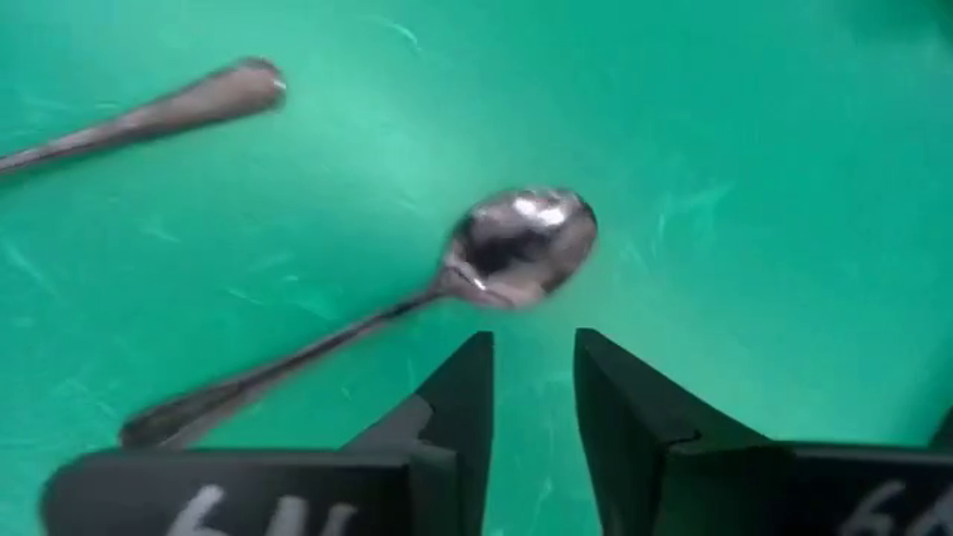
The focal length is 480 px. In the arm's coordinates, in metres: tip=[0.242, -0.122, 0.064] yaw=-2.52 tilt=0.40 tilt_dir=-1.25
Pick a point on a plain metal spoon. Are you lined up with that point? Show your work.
Plain metal spoon: at (515, 250)
Going straight down, the gripper lands at: (487, 322)
Offset right in the picture ~ 0.009 m
Offset up in the picture ~ 0.026 m
Picture right, in the arm's axes = (cos(yaw), sin(yaw)) = (cos(-2.52), sin(-2.52)) = (-0.813, -0.582)
Picture up, in the arm's axes = (-sin(yaw), cos(yaw)) = (0.582, -0.813)
Move = offset right * picture right + offset up * picture up = 0.009 * (-0.813, -0.582) + 0.026 * (0.582, -0.813) = (0.008, -0.026) m
Target = tip + move = (0.242, -0.122) + (0.008, -0.026) = (0.250, -0.148) m
Length of the move = sqrt(0.008**2 + (-0.026)**2) = 0.027 m
Lined up (within 0.02 m)? 0.027 >= 0.02, so no
